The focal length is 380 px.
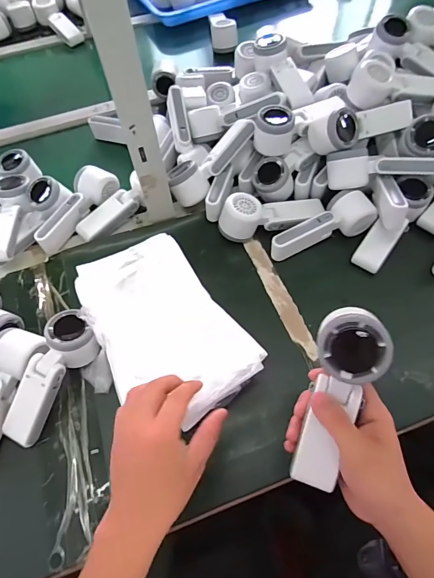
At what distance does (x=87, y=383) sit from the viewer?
0.481 meters

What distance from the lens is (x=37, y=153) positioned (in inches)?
30.59

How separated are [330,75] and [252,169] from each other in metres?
0.261

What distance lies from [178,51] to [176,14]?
0.117 m

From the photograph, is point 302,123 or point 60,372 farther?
point 302,123

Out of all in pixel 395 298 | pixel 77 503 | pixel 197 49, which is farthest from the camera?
pixel 197 49

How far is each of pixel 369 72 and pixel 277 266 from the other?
0.317 meters

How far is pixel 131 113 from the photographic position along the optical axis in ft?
1.466

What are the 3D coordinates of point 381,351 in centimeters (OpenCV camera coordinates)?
(13.2, 5.1, 30.4)

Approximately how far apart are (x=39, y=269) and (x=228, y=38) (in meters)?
0.710

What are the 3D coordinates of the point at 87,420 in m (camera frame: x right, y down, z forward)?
(-0.159, 0.161, 0.461)

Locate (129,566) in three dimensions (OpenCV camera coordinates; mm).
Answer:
(-70, 222, 300)

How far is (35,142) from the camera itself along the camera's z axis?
766mm

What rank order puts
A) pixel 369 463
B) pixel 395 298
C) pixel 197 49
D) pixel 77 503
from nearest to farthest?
pixel 369 463
pixel 77 503
pixel 395 298
pixel 197 49

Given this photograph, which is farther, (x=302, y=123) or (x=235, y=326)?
(x=302, y=123)

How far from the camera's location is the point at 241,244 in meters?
0.588

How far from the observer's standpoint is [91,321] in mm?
460

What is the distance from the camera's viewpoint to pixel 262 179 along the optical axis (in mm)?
587

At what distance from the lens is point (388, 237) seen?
538 mm

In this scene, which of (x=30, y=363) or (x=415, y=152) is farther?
(x=415, y=152)

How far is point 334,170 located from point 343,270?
15.4cm

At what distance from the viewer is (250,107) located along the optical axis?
0.598m

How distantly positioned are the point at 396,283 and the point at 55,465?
50.5 centimetres
